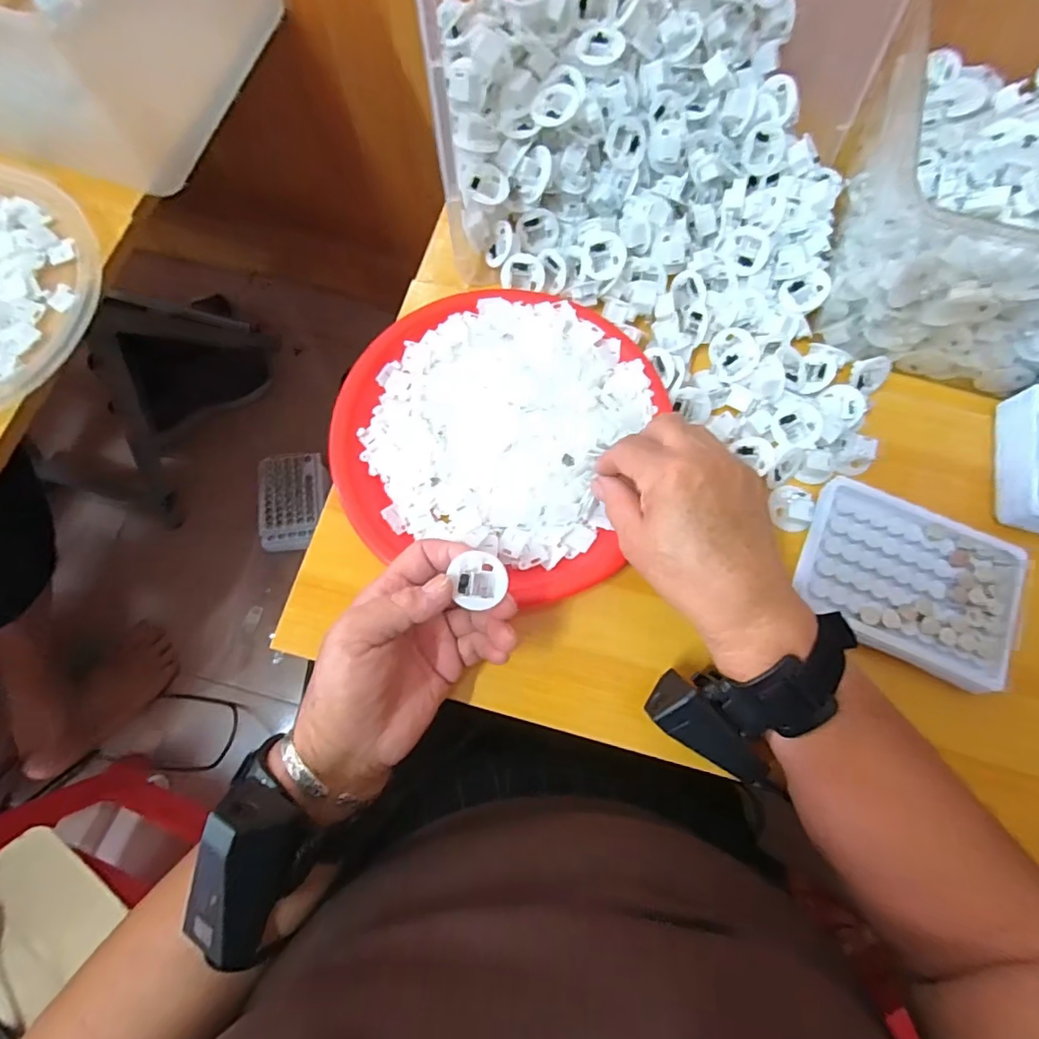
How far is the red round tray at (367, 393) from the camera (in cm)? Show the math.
Edges: (333, 408), (671, 408)
Real size ≈ 23.1 cm
Size in pixels = 671 − 333 = 338 px
Focal length ≈ 550 px
Distance from the camera = focal length × real size / size in pixels = 550 × 23.1 / 338 = 37.6 cm
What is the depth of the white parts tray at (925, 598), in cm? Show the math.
Edges: (802, 545), (1017, 633)
Real size ≈ 14.9 cm
Size in pixels = √((1017 − 802)² + (633 − 545)²) = 232 px
Distance from the camera = focal length × real size / size in pixels = 550 × 14.9 / 232 = 35.3 cm
